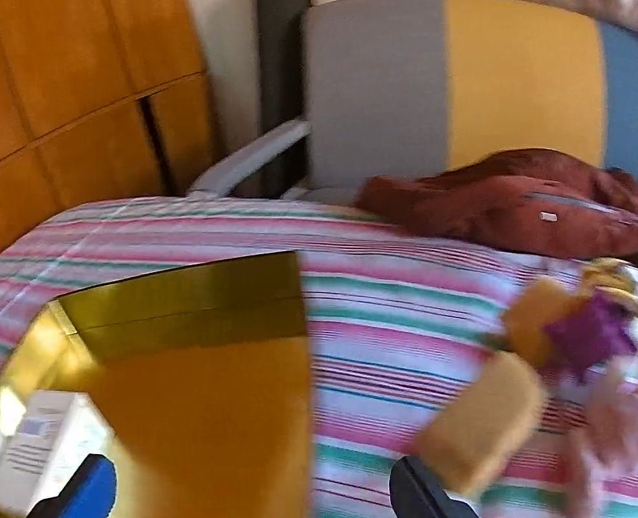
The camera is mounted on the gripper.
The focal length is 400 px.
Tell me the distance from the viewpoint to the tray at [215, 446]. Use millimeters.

About 247 millimeters.

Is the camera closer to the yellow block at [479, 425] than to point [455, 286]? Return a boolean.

True

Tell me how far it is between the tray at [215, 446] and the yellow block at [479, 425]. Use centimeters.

About 17.6 centimeters.

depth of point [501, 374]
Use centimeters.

About 21.5 centimeters.

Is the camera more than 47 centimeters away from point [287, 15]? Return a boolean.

True

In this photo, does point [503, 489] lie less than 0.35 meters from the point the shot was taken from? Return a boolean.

True

